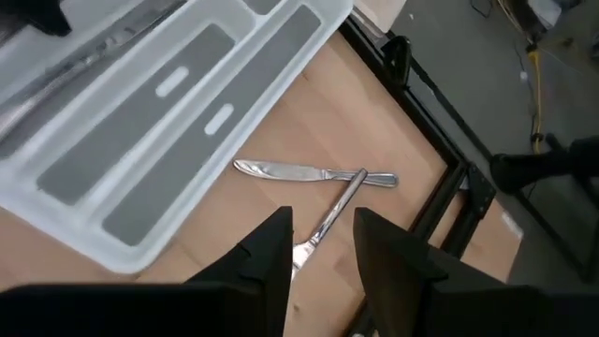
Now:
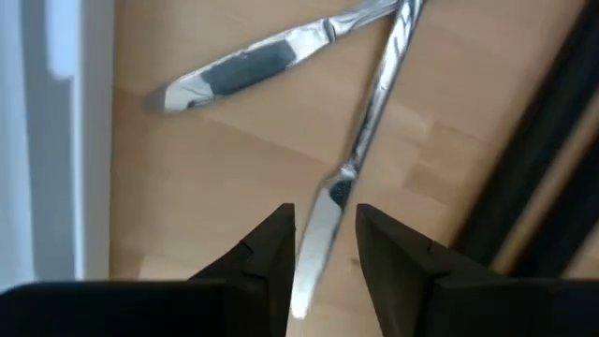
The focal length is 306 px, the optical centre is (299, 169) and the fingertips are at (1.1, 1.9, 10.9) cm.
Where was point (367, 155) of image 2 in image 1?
[323, 238]
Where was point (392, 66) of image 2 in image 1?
[344, 201]
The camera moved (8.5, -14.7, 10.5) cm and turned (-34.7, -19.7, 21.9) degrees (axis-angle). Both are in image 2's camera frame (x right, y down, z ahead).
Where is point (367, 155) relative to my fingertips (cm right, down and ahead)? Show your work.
Match in image 1: (323, 238)
Lens distortion: small
Corrected for the turn = (323, 238) rotated by (34.7, 19.7, -21.9) degrees = (432, 4)
Disparity in y = 4 − 155 = -151 px
Pixels from centre = 4 − 169 = -165 px
Depth = (focal length × move down − pixels from centre × move ahead) ÷ disparity = (306 × (-14.7) − (-165) × 10.5) ÷ (-151) = (-4498.2 − (-1732.5)) ÷ (-151) = -2765.7 ÷ (-151) = 18.3 cm
Right of the camera = (x − centre x) × depth ÷ focal length = (367 − 299) × 18.3 ÷ 306 = 4.1 cm
Down from the camera = (y − centre y) × depth ÷ focal length = (155 − 169) × 18.3 ÷ 306 = -0.8 cm
From the fingertips = (right, down, depth) − fingertips = (4.1, -0.8, 18.3) − (1.1, 1.9, 10.9) = (3.0, -2.7, 7.4) cm
Between the fingers? no
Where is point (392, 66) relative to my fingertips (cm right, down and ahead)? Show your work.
Match in image 1: (344, 201)
Lens distortion: small
Corrected for the turn = (344, 201) rotated by (34.7, 19.7, -21.9) degrees = (450, -58)
Disparity in y = -58 − 66 = -124 px
Pixels from centre = -58 − 169 = -227 px
Depth = (focal length × move down − pixels from centre × move ahead) ÷ disparity = (306 × (-14.7) − (-227) × 10.5) ÷ (-124) = (-4498.2 − (-2383.5)) ÷ (-124) = -2114.7 ÷ (-124) = 17.1 cm
Right of the camera = (x − centre x) × depth ÷ focal length = (392 − 299) × 17.1 ÷ 306 = 5.2 cm
Down from the camera = (y − centre y) × depth ÷ focal length = (66 − 169) × 17.1 ÷ 306 = -5.8 cm
From the fingertips = (right, down, depth) − fingertips = (5.2, -5.8, 17.1) − (1.1, 1.9, 10.9) = (4.1, -7.7, 6.2) cm
Between the fingers? no
